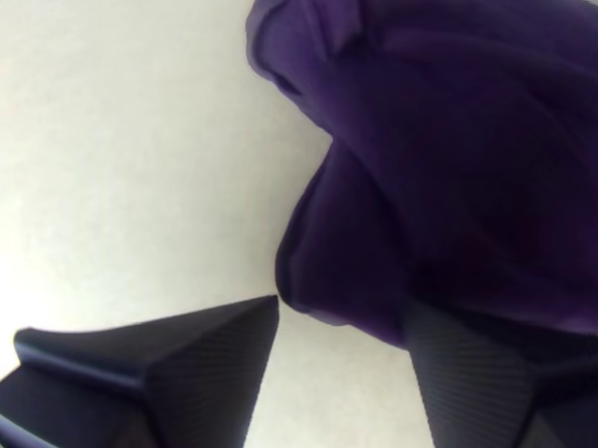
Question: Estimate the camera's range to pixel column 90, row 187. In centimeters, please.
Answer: 13.1 cm

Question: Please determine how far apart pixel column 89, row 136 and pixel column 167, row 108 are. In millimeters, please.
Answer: 40 mm

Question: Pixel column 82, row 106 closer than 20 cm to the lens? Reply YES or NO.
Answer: YES

